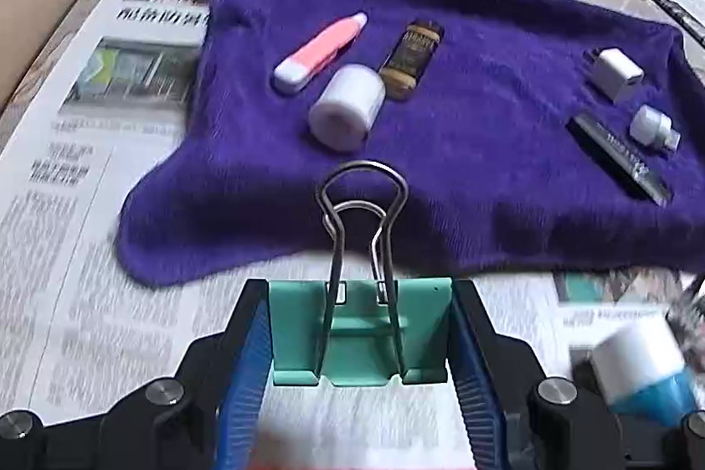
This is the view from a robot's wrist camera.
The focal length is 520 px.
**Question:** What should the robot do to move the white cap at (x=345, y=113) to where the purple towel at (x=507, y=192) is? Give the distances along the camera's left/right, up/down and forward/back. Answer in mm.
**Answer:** right by 67; down by 34; back by 28

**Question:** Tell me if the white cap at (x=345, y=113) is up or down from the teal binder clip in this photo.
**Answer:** up

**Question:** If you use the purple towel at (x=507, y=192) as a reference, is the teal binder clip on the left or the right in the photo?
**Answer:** left

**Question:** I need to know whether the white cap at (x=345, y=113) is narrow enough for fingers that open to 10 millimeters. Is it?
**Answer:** No.

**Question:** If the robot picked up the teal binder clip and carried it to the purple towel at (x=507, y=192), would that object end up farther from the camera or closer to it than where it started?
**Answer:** farther

